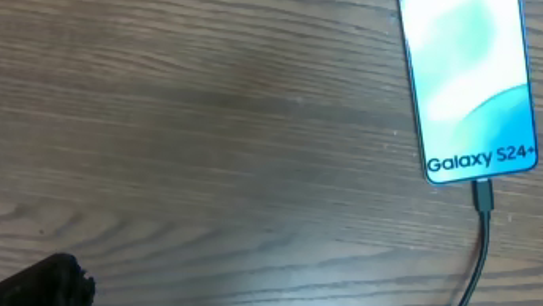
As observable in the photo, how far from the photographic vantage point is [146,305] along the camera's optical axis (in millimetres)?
379

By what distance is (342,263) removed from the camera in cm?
35.6

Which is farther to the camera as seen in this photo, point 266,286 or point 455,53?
point 266,286

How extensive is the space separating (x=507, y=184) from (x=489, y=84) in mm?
71

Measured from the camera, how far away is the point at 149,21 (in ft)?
1.10

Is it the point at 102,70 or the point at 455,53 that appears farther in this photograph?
the point at 102,70

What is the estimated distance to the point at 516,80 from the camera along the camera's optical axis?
30.7 centimetres

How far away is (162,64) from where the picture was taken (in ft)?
1.12

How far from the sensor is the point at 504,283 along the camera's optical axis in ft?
1.14

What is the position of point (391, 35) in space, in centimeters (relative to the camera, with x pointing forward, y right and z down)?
(31.9, 7.7, -7.5)

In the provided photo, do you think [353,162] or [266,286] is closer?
[353,162]

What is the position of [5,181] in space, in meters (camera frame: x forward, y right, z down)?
(0.371, -0.176, 0.018)

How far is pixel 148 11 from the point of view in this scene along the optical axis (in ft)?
1.10

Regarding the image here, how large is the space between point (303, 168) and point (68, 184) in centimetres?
15.7

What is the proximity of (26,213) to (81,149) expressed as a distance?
0.06 meters

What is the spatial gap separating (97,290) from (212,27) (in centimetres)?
19.8

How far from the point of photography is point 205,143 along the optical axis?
1.144 ft
